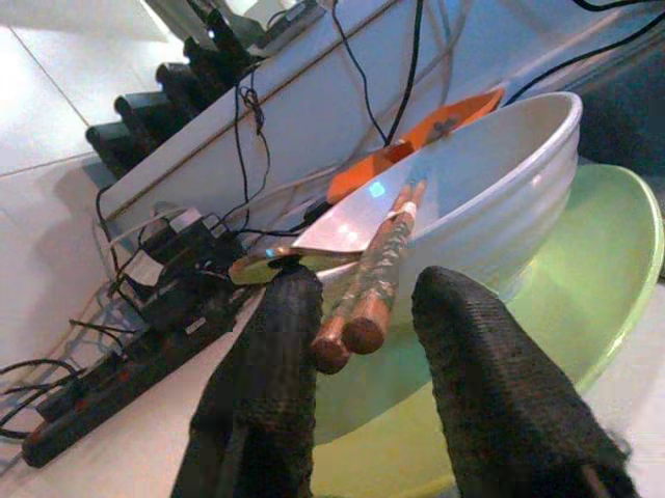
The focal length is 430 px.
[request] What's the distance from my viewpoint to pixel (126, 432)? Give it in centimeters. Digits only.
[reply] 38.0
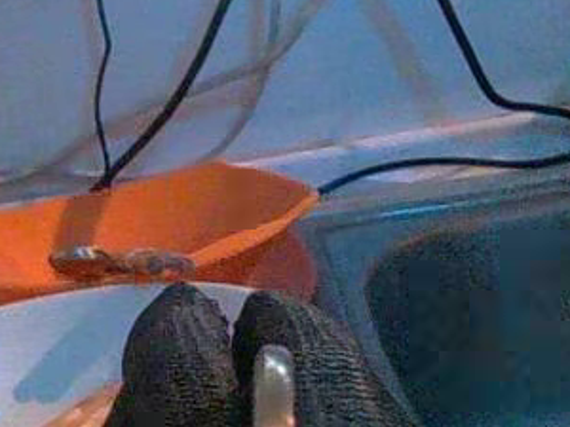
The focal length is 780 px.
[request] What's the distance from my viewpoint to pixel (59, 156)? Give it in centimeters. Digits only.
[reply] 55.0
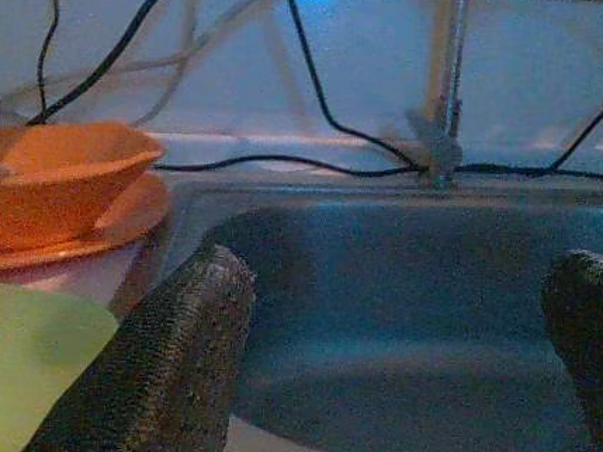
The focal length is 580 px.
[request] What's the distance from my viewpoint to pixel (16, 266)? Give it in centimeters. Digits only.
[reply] 32.9
